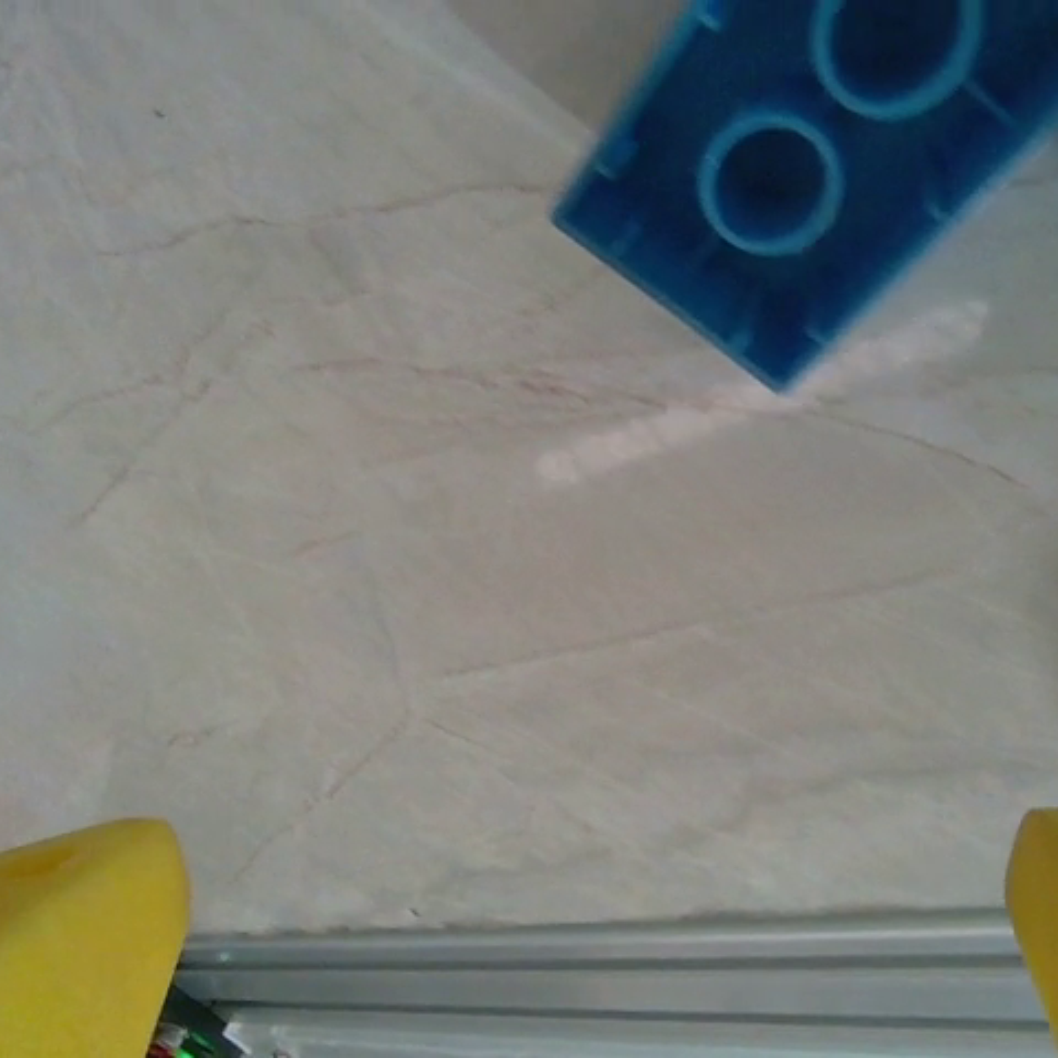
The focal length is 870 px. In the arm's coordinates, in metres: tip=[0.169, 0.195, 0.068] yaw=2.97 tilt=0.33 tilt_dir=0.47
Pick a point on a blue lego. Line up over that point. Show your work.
Blue lego: pixel (858, 175)
Spot straight below the gripper: (691, 530)
Offset right in the image ~ 0.016 m
Offset up in the image ~ 0.061 m
Image right, in the arm's axes = (cos(yaw), sin(yaw)) = (cos(2.97), sin(2.97)) = (-0.985, 0.171)
Image up, in the arm's axes = (-sin(yaw), cos(yaw)) = (-0.171, -0.985)
Move = offset right * image right + offset up * image up = 0.016 * (-0.985, 0.171) + 0.061 * (-0.171, -0.985) = (-0.026, -0.057) m
Target = tip + move = (0.169, 0.195) + (-0.026, -0.057) = (0.143, 0.138) m
Distance to move = sqrt((-0.026)**2 + (-0.057)**2) = 0.063 m
Lined up already (within 0.02 m)? 0.063 >= 0.02, so no
